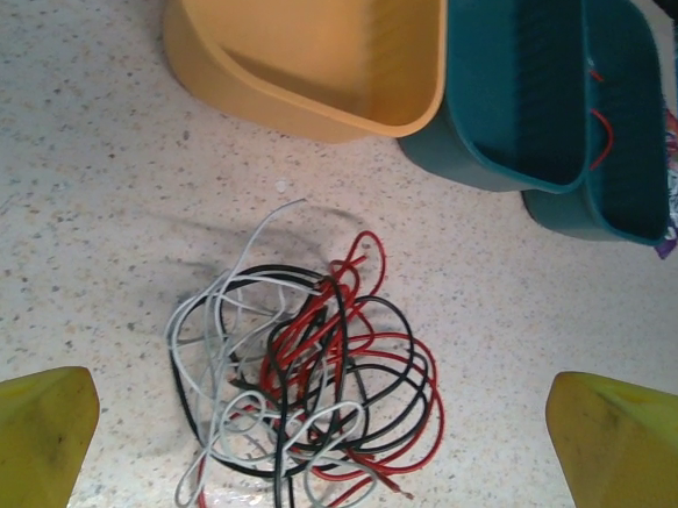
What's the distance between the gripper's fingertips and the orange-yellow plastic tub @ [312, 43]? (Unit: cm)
Around 26.0 centimeters
